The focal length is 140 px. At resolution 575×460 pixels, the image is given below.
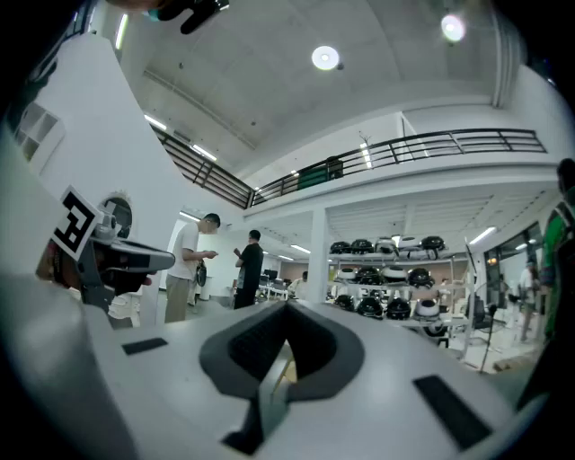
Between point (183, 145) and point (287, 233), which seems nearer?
point (183, 145)

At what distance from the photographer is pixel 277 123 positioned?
3.70 metres

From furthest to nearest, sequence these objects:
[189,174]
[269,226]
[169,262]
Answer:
[269,226] > [189,174] > [169,262]

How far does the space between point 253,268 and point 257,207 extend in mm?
1813

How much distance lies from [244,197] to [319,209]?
2593 millimetres

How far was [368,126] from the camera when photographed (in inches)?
108.63

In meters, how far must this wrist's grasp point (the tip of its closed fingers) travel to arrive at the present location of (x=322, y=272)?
1.94

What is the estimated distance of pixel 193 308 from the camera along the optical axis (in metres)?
2.63

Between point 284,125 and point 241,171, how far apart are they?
2.67 m

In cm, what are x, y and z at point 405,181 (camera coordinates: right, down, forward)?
(163.5, -71.7, 149.0)

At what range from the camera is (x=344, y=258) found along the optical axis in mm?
2012

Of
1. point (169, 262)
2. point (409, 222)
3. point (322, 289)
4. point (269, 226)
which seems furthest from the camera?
point (269, 226)

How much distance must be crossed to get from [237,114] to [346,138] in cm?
350.7

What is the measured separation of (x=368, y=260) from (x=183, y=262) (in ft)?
9.11

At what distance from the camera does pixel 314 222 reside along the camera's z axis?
2250mm

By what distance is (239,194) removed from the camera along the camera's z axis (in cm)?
378.8

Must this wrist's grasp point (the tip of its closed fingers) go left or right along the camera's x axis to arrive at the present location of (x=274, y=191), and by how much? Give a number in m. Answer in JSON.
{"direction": "left", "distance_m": 0.367}

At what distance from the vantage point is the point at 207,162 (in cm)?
302.8

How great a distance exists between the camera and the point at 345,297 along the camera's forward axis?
184.7 cm

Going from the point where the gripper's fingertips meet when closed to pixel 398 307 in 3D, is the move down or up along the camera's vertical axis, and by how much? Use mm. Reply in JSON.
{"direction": "down", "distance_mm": 861}

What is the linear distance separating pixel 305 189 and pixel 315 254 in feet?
4.10

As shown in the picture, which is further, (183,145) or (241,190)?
(241,190)

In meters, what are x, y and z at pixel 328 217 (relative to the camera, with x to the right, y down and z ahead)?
(0.684, -0.246, 2.287)

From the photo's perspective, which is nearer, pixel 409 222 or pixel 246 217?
pixel 409 222

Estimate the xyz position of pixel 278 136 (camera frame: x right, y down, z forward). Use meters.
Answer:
(-0.365, -3.259, 4.038)

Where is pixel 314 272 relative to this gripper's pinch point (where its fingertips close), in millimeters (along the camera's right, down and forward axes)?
(380, 550, 1845)

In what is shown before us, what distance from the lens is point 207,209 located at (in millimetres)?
3117
